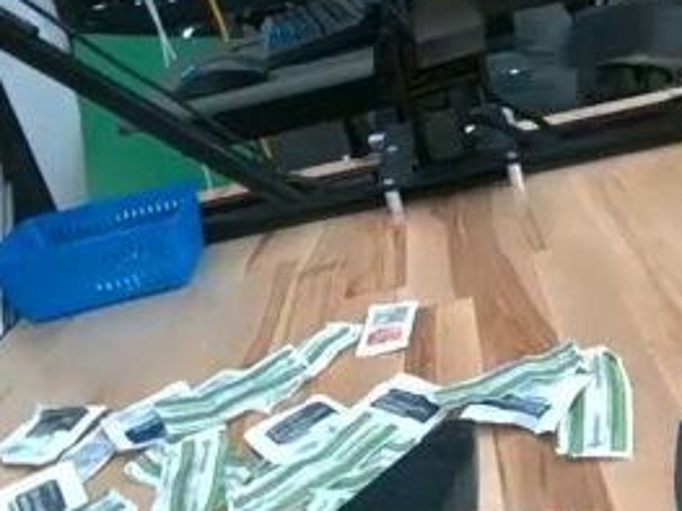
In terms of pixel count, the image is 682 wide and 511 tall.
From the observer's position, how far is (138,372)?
55.9 cm

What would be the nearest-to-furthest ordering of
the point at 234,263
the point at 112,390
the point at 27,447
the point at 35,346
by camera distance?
1. the point at 27,447
2. the point at 112,390
3. the point at 35,346
4. the point at 234,263

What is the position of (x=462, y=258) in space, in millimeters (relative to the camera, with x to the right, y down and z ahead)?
(88, 2, 591)

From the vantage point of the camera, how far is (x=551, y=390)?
1.322 ft

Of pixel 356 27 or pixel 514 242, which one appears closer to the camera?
pixel 514 242

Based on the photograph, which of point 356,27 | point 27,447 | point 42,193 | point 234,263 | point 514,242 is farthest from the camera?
point 356,27

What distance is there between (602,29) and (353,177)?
51.9cm

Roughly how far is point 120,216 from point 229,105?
35.7 cm

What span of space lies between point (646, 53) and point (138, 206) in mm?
551

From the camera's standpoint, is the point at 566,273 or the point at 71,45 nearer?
the point at 566,273

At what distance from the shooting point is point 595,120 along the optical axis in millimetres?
765

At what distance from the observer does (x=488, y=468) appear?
362 mm

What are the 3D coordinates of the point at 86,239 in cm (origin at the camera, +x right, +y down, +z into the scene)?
(-18.4, -1.0, 67.5)

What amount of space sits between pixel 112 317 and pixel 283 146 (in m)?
0.47

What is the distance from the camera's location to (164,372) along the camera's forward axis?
54.8cm

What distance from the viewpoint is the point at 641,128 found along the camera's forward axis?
722 mm

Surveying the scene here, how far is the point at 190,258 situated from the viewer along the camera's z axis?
2.290ft

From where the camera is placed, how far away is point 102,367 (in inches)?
22.96

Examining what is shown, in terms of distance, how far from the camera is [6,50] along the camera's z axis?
71.0 centimetres

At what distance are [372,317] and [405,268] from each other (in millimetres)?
72

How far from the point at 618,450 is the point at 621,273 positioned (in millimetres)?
178

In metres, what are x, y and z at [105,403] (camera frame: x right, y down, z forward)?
(-0.137, 0.089, 0.533)

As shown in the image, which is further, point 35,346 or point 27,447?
point 35,346
